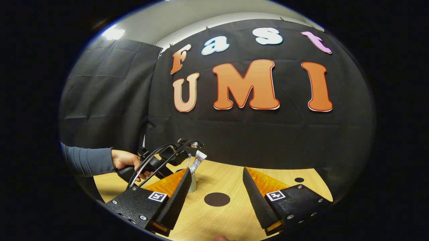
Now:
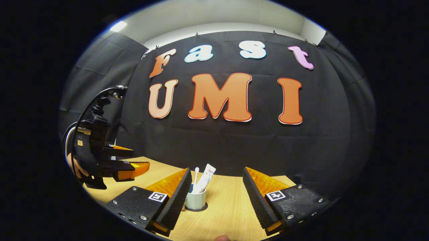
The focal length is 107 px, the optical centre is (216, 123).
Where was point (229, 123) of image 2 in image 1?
[256, 112]
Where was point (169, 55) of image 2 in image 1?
[185, 51]
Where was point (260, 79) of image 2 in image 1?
[284, 64]
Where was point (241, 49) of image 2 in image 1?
[256, 36]
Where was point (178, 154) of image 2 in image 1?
[207, 146]
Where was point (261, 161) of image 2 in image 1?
[291, 152]
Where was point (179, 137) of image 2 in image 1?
[207, 129]
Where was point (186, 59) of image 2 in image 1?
[203, 52]
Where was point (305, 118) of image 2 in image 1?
[334, 105]
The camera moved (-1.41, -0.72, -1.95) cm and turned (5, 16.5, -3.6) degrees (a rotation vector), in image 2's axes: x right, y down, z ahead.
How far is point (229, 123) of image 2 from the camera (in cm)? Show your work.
Match in image 1: (256, 112)
Lens distortion: small
Corrected for the turn = (256, 112) rotated by (-5, -16.5, 3.6) degrees = (224, 123)
Disparity in x = 224 − 229 = -5 px, too small to triangulate
Depth by eye ≈ 55.4 cm
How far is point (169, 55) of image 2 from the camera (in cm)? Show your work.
Match in image 1: (185, 51)
Lens distortion: too large to triangulate
Depth by eye ≈ 70.4 cm
